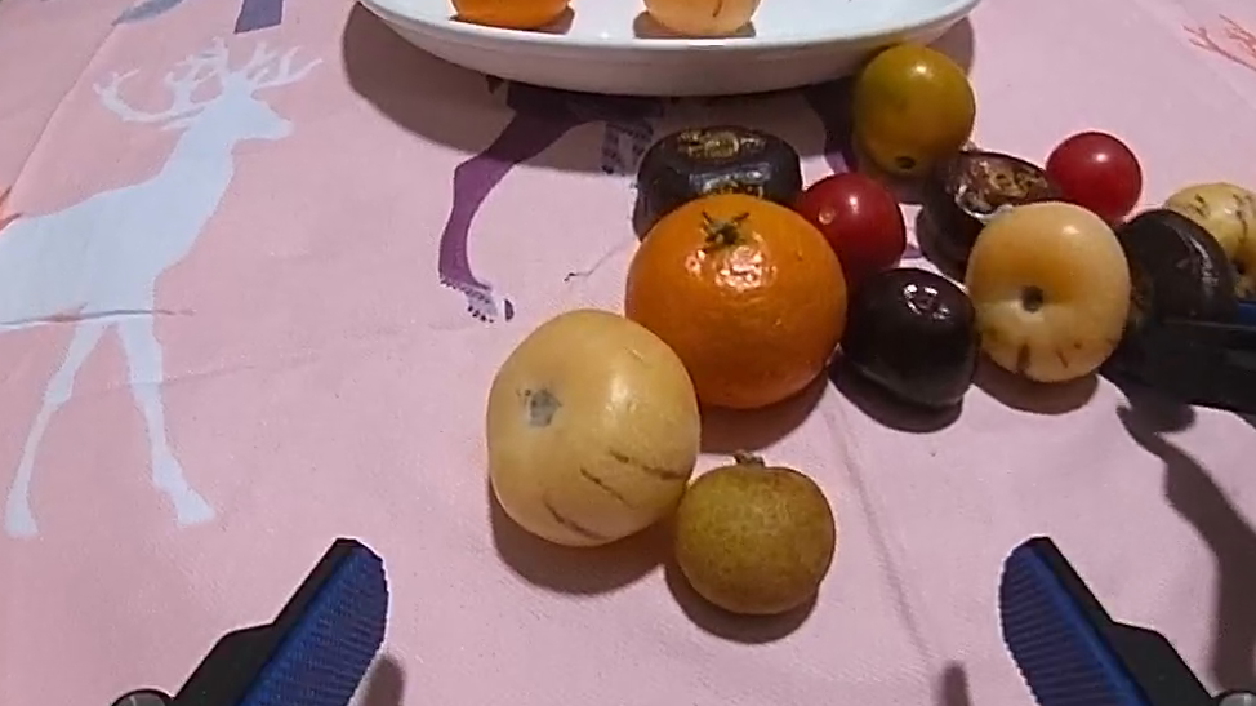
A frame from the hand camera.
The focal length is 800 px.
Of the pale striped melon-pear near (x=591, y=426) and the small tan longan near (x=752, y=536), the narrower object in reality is the small tan longan.
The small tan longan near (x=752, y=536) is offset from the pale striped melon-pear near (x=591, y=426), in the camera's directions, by 2.7 cm to the right, 1.9 cm down and 0.1 cm forward.
